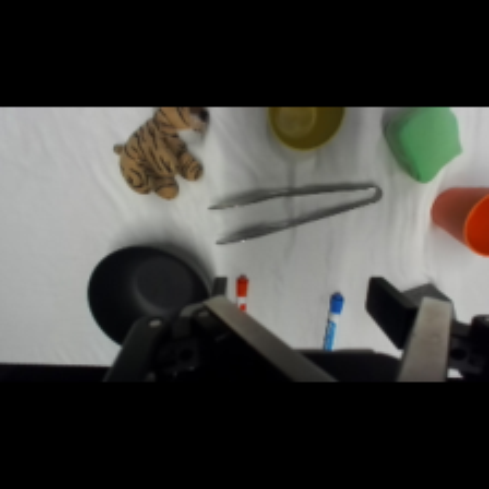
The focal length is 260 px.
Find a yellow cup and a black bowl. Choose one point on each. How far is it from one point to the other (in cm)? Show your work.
Yellow cup: pixel (304, 123), depth ≈ 33.9 cm
Black bowl: pixel (142, 287), depth ≈ 42.7 cm
Gap in the image plane ≈ 32.9 cm
Depth gap = 42.7 − 33.9 = 8.8 cm
Distance = √(gap in the image plane² + depth gap²) = √(32.9² + 8.8²) = 34.1 cm
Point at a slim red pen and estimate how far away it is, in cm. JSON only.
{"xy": [241, 291], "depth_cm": 41.2}
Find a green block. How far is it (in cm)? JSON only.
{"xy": [422, 142], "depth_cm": 30.4}
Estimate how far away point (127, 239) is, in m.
0.405
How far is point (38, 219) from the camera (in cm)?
40.2
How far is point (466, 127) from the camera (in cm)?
33.6
